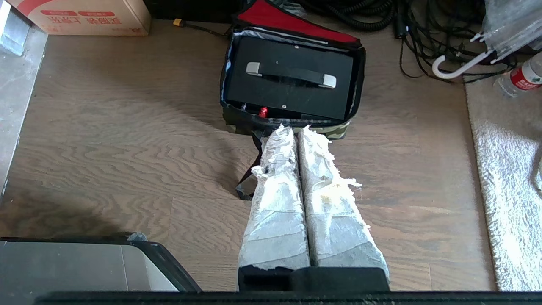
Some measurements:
Find out if the bag near (335, 131) is farther than 10 inches from the camera Answer: yes
how much behind the case near (291, 91) is the point at (438, 40)
Measure in inches. Answer: 7.0 inches
Could you estimate how far the point at (33, 101) is from the camera, in inches? Answer: 30.1 inches
How far is the point at (356, 56) from where the picture was taken, in inches? Answer: 24.0 inches
